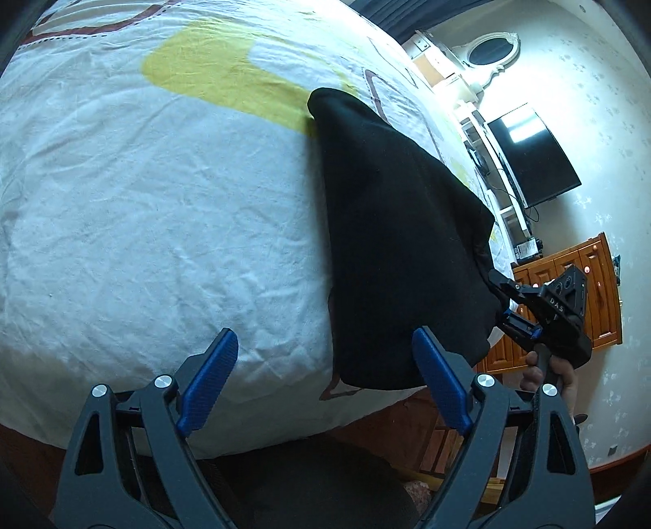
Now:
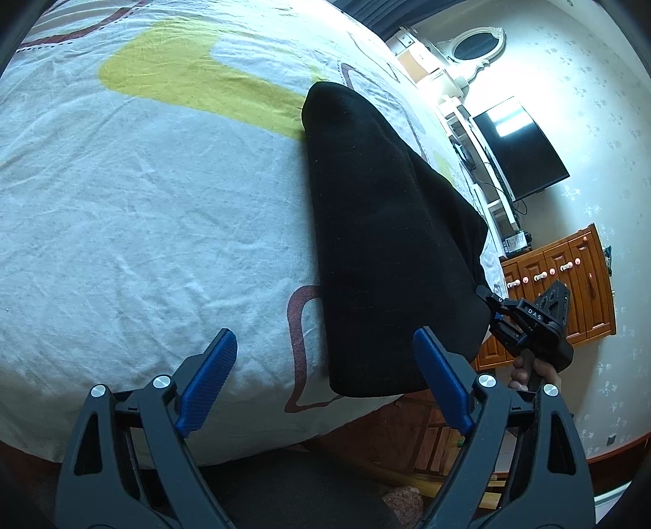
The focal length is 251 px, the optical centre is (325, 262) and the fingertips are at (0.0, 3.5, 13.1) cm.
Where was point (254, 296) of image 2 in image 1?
[302, 288]
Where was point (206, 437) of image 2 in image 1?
[238, 425]
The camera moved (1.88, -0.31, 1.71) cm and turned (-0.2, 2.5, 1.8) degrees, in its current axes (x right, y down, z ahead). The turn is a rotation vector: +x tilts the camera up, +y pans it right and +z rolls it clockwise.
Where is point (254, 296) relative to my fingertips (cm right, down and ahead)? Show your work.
Match in image 1: (302, 288)
Lens distortion: small
Without the rotation = (302, 288) rotated by (0.2, -2.5, -1.8) degrees = (292, 288)
Shift in x = 292 - 254 = 38 px
Pixels from centre = 292 - 325 = -33 px
Depth = (focal length · move right - pixels from centre · move ahead) / shift = (251 · 1.88 - (-33) · 1.71) / 38 = (471.88 - (-56.43)) / 38 = 528.31 / 38 = 13.9 cm
Right of the camera ≈ -4.1 cm
Down from the camera ≈ 2.0 cm
Offset = (right, down, depth) - fingertips = (-4.1, 2.0, 13.9) - (0.0, 3.5, 13.1) = (-4.1, -1.5, 0.8) cm
Between the fingers? maybe
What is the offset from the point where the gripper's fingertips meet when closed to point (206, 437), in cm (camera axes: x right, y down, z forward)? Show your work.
Match in image 1: (238, 425)
Lens distortion: too large to triangulate
Depth by eye ≈ 11.7 cm
Right of the camera ≈ -7.6 cm
Down from the camera ≈ 11.2 cm
Offset = (right, down, depth) - fingertips = (-7.6, 11.2, 11.7) - (0.0, 3.5, 13.1) = (-7.6, 7.7, -1.4) cm
Between the fingers? no
